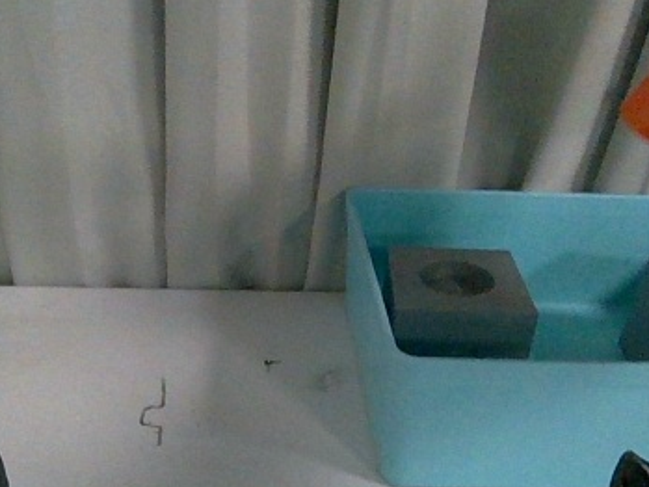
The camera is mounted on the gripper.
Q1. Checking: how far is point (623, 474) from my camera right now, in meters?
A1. approx. 0.102m

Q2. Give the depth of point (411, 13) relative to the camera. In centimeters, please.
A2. approx. 53.4cm

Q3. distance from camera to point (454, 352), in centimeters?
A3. approx. 50.0cm

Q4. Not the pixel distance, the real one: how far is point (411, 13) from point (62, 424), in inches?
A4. approx. 14.5in

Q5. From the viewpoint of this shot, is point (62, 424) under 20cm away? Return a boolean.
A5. false

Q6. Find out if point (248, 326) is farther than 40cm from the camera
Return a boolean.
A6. true

